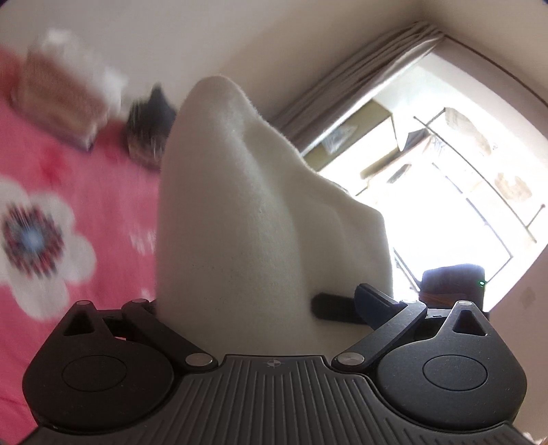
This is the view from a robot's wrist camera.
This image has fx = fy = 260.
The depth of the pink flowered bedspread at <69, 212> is 35.0 cm.
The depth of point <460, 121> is 193.5 cm.
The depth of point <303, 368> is 6.0 cm.
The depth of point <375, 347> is 6.8 cm.
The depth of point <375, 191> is 238.1 cm.
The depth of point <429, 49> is 127.0 cm.
